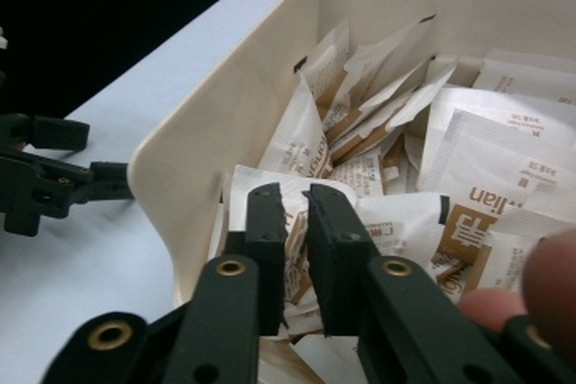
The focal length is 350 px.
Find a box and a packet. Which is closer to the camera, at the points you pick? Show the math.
Box: at (215, 133), depth ≈ 10.2 cm
Packet: at (564, 80), depth ≈ 13.1 cm
Comparison: 10.2 < 13.1
Closer to the camera: box
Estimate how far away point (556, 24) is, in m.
0.13
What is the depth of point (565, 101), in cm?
13.5
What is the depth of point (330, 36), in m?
0.15
